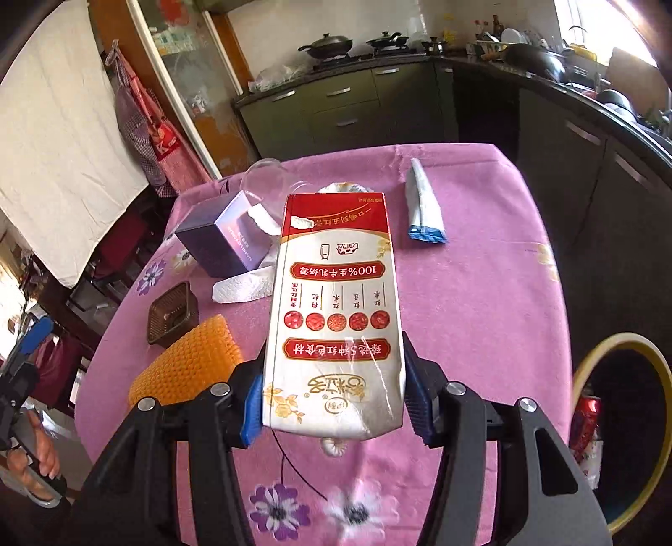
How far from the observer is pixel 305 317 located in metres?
0.090

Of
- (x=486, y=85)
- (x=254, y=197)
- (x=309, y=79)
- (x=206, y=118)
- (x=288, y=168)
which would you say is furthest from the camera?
(x=309, y=79)

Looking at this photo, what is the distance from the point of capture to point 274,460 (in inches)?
5.73

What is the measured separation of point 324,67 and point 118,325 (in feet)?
5.794

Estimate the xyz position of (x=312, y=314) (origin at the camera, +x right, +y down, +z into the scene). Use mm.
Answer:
(-7, 13, 91)

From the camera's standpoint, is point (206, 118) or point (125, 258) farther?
point (125, 258)

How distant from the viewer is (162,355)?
0.203 metres

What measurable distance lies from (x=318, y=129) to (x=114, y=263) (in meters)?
1.510

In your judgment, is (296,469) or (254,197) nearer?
(296,469)

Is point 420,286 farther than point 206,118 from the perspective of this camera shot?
No

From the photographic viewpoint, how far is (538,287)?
16.5 centimetres

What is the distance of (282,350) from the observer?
0.084 meters

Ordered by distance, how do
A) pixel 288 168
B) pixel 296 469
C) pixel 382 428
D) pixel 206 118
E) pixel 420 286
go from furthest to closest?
pixel 206 118 → pixel 288 168 → pixel 420 286 → pixel 296 469 → pixel 382 428

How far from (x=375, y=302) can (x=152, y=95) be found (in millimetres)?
1390

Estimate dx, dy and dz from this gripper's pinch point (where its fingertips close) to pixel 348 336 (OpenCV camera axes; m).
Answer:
(0.005, -0.016, -0.043)

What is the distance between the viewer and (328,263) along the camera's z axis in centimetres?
10.0

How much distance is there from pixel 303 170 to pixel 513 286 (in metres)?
0.321

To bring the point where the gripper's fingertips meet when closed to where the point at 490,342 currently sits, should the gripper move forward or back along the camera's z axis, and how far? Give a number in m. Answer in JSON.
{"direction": "forward", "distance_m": 0.027}

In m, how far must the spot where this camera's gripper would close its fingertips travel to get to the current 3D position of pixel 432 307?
0.099

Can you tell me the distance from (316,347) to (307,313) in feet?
0.041

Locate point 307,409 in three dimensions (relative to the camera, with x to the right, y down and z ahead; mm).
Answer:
(-8, 43, 75)

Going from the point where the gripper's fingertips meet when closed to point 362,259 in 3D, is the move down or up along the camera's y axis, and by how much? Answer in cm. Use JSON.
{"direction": "up", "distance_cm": 4.3}

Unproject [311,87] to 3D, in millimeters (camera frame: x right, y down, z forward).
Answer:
(-121, -1131, 1237)

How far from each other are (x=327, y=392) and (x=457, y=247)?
0.194m

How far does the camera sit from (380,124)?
1.399 meters

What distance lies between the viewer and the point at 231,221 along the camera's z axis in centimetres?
23.0

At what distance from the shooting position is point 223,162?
1199 millimetres
